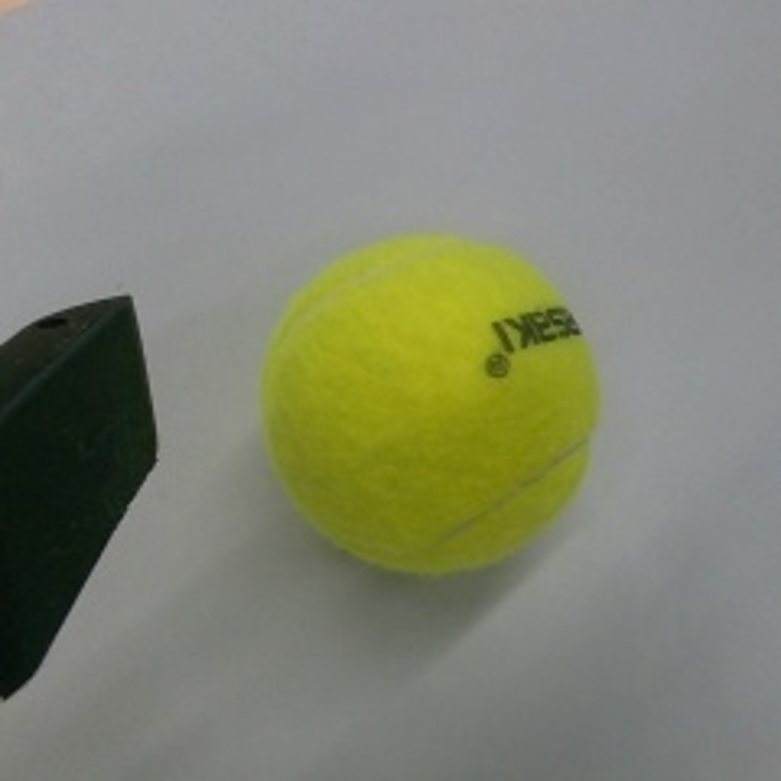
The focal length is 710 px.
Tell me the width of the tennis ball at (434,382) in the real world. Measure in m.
0.059m

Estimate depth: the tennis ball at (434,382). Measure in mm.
110mm

